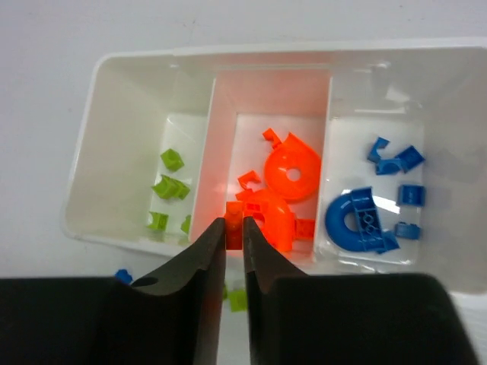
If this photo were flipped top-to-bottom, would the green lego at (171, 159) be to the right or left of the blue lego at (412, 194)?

Left.

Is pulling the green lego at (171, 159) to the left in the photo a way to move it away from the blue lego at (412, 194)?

Yes.

